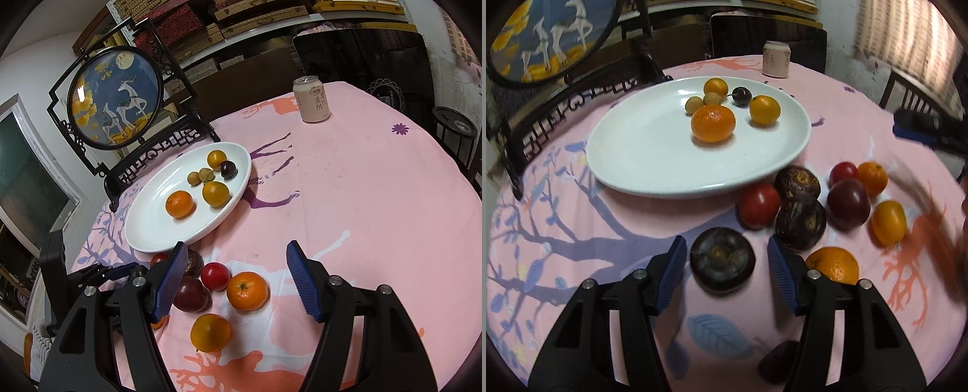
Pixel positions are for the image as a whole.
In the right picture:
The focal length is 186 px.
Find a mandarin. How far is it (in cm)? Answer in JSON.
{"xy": [713, 123], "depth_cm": 16.7}
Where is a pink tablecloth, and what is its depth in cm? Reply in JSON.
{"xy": [841, 120], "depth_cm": 24.1}
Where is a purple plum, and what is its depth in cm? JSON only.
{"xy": [848, 203], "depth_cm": 11.4}
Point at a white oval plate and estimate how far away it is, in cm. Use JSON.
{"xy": [642, 145], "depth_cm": 19.4}
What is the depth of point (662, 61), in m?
0.817
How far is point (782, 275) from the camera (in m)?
0.090
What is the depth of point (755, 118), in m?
0.200
